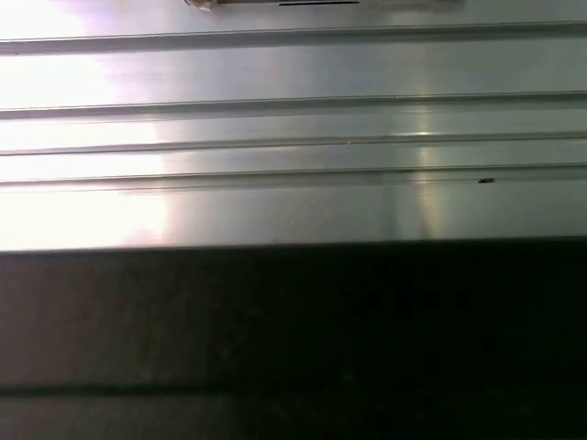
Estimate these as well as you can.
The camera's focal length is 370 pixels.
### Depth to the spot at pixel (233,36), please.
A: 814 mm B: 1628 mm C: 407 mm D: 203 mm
D

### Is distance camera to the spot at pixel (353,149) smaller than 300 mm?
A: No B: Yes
B

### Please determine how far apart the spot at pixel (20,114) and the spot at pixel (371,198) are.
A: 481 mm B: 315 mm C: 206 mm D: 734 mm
C

